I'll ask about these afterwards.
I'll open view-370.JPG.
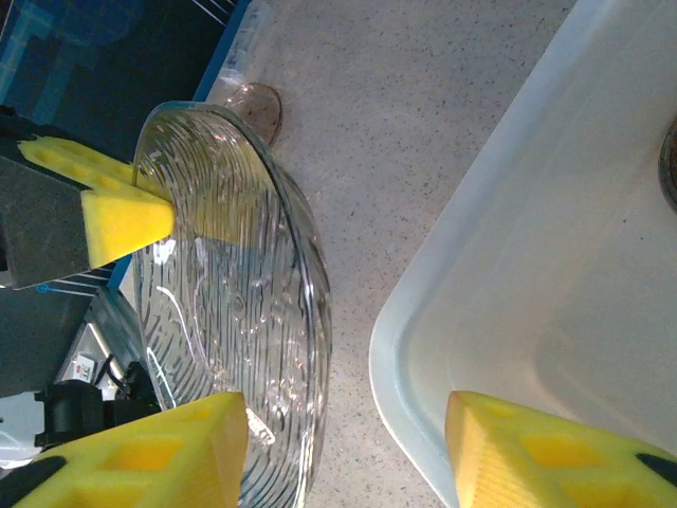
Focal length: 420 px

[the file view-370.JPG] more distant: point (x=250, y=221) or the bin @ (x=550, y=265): The bin @ (x=550, y=265)
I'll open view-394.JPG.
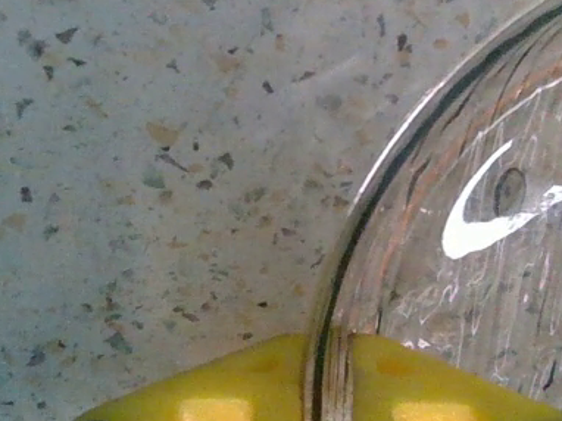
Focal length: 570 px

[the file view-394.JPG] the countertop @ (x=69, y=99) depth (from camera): 7.5 centimeters
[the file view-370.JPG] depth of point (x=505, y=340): 31.8 centimeters
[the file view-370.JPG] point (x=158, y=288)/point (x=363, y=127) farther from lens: Point (x=363, y=127)
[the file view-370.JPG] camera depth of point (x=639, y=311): 27.2 centimeters
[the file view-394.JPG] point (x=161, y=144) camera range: 8.0 centimeters
